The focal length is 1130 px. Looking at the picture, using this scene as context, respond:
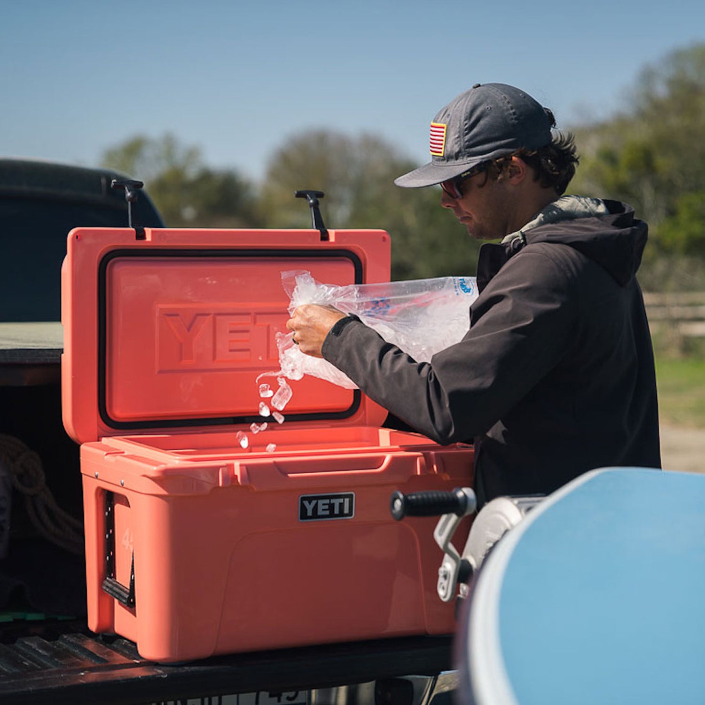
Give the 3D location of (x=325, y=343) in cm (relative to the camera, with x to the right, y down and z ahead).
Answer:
(-6, -2, 253)

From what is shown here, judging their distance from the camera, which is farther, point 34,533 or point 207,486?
point 34,533

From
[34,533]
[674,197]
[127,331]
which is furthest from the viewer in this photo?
[674,197]

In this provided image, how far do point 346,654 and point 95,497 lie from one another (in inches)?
27.0

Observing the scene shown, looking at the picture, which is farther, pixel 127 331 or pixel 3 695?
pixel 127 331

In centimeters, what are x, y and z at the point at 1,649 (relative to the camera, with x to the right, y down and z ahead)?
(-81, 68, 259)

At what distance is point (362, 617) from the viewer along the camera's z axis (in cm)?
254

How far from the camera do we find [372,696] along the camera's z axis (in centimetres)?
265

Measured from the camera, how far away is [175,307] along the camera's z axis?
2.85 meters

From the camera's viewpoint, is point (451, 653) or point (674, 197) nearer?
point (451, 653)

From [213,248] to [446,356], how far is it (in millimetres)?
862

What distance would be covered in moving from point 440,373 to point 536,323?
22 cm

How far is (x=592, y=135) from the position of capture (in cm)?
2989

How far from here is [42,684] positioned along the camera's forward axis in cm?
230

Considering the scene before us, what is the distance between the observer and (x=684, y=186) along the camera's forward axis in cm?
2378

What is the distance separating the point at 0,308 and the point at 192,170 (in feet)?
158

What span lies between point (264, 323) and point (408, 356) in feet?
2.13

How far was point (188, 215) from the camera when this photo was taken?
5147cm

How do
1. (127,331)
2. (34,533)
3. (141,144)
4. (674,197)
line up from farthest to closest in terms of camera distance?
(141,144), (674,197), (34,533), (127,331)

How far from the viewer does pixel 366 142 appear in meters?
50.4

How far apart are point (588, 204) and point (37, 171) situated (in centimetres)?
268

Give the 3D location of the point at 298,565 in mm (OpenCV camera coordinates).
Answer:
(-118, 464, 2457)

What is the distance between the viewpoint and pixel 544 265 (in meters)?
2.30
